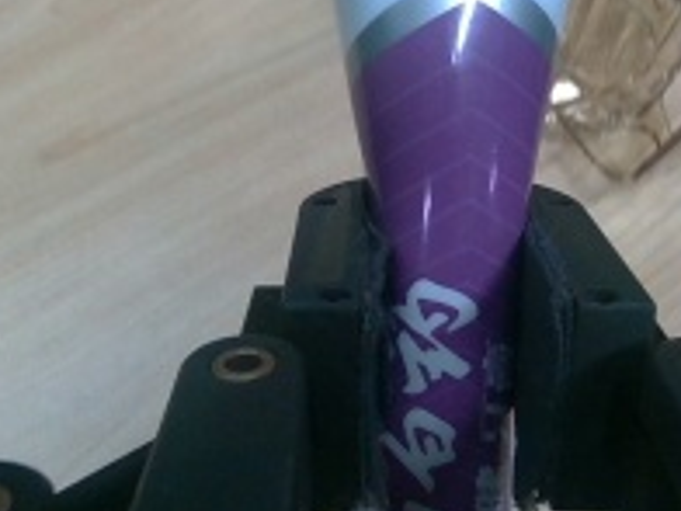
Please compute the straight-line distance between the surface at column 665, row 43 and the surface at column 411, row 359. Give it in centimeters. 14.8 centimeters
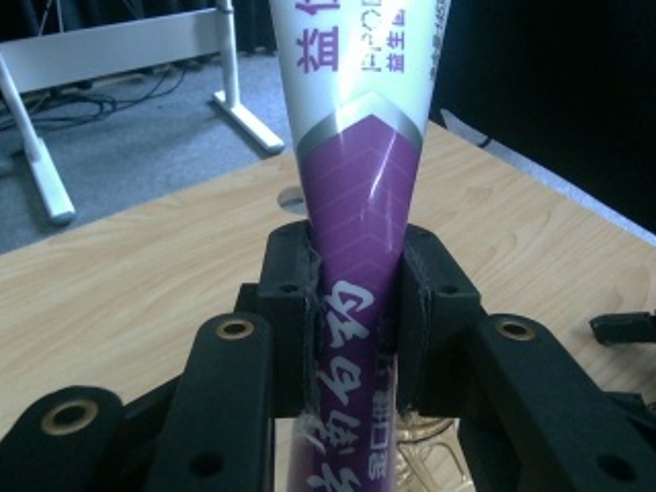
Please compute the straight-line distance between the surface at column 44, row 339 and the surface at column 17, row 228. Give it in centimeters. 112.6 centimeters
